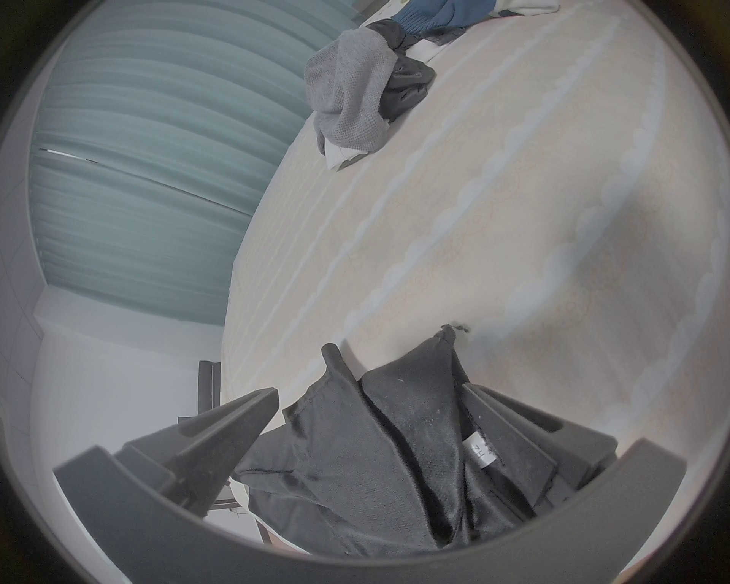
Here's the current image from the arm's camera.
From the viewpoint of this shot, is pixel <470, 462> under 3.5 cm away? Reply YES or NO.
NO.
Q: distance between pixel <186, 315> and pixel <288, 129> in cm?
226.1
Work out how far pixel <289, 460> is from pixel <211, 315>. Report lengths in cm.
251.0
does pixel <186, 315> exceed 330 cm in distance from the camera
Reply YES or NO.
NO.
